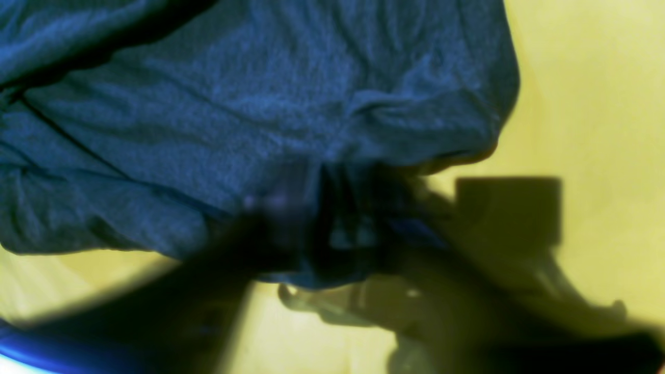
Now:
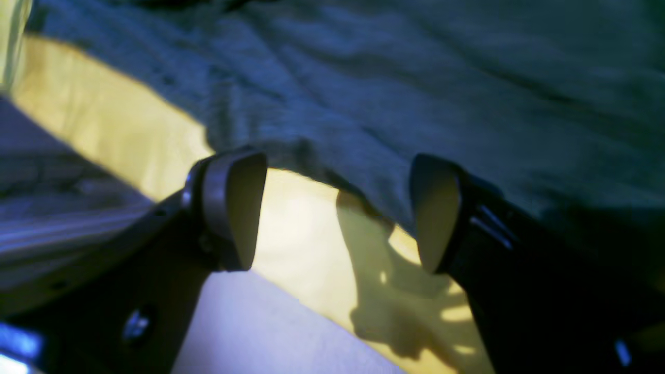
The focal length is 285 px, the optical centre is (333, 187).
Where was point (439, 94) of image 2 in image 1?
[217, 142]
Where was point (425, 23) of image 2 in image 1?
[189, 83]
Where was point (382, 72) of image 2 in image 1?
[163, 131]
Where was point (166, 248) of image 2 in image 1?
on the gripper
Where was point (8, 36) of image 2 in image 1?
out of view
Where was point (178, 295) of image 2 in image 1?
on the gripper
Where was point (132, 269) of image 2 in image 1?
on the gripper
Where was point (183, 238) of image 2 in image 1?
on the gripper
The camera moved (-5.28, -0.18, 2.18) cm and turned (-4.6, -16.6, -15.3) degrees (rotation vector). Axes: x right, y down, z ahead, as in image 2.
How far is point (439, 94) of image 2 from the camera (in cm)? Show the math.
Same point in image 1: (217, 142)
Lens distortion: small
With the camera's turn undone = (217, 142) rotated by (4.6, 16.6, 15.3) degrees = (321, 105)
Parallax in x = 321 - 439 = -118 px
Pixels from centre = 321 - 333 = -12 px
Depth = (focal length * move right - pixels from centre * move ahead) / parallax = (285 * (-5.28) - (-12) * 2.18) / (-118) = (-1504.8 - (-26.16)) / (-118) = -1478.64 / (-118) = 12.5 cm
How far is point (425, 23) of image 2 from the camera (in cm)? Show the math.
Same point in image 1: (189, 83)
Lens distortion: small
With the camera's turn undone = (189, 83) rotated by (4.6, 16.6, 15.3) degrees = (310, 44)
Parallax in x = 310 - 425 = -115 px
Pixels from centre = 310 - 333 = -23 px
Depth = (focal length * move right - pixels from centre * move ahead) / parallax = (285 * (-5.28) - (-23) * 2.18) / (-115) = (-1504.8 - (-50.14)) / (-115) = -1454.66 / (-115) = 12.6 cm
